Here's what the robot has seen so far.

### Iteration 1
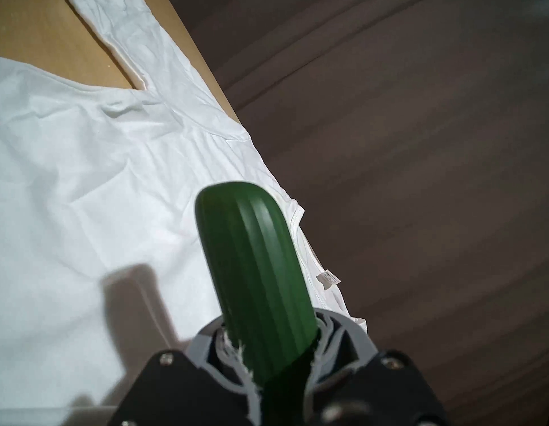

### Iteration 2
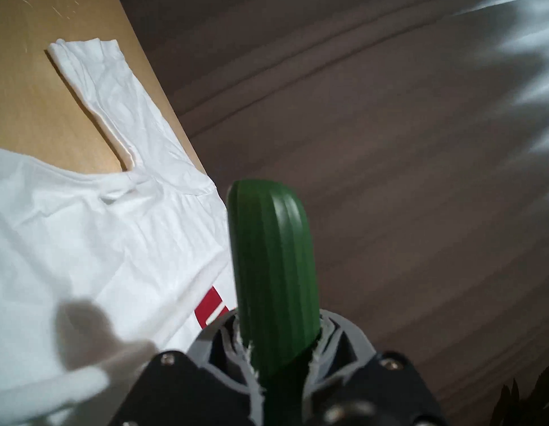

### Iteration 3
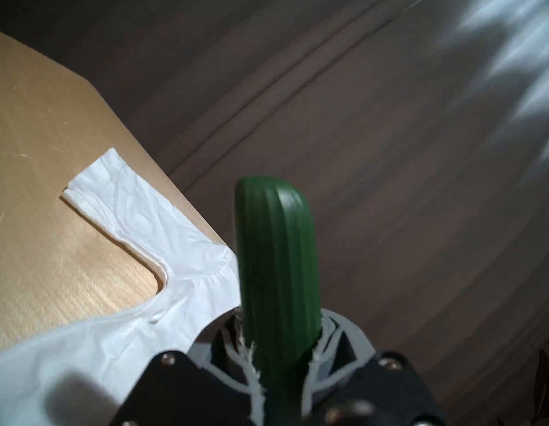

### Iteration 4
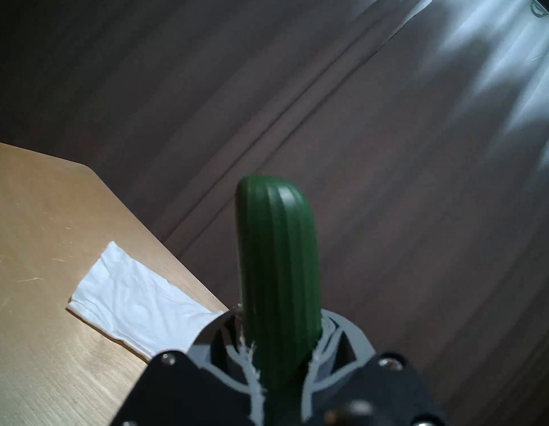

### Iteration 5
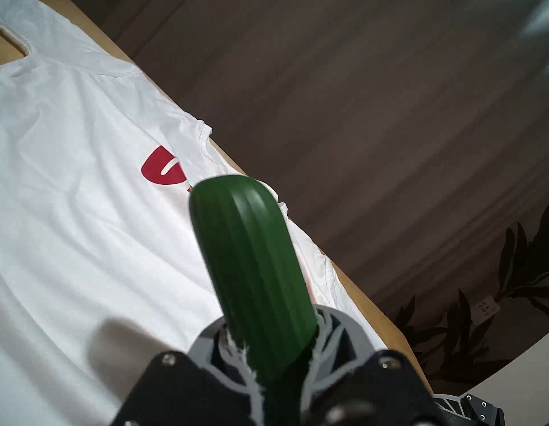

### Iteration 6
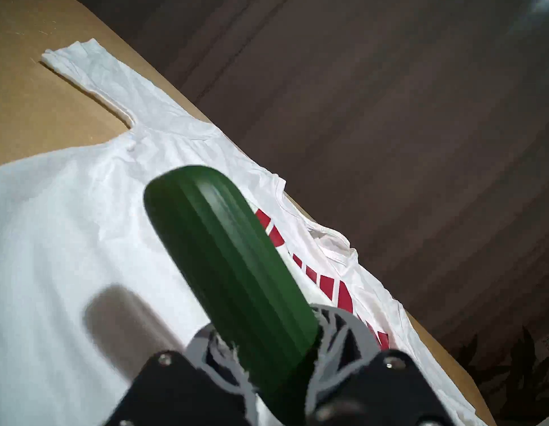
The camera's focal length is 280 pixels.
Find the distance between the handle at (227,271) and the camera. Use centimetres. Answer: About 8.1 cm.
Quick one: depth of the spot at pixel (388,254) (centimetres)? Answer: About 111.2 cm.
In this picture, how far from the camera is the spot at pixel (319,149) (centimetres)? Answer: About 104.6 cm.
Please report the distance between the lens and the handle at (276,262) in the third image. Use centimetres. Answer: About 8.7 cm.
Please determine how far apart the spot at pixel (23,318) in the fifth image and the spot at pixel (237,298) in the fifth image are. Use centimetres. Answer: About 8.6 cm.
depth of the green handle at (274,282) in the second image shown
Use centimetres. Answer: About 8.8 cm.
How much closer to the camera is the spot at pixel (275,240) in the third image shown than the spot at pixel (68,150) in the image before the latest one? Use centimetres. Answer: 8.5 cm.
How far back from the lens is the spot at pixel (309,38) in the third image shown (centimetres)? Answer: About 100.2 cm.
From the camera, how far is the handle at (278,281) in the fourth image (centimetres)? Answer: About 8.8 cm.
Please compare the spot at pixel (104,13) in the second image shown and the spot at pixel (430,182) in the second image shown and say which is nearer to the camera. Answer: The spot at pixel (104,13) in the second image shown.
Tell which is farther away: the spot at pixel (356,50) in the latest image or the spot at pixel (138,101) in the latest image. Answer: The spot at pixel (356,50) in the latest image.
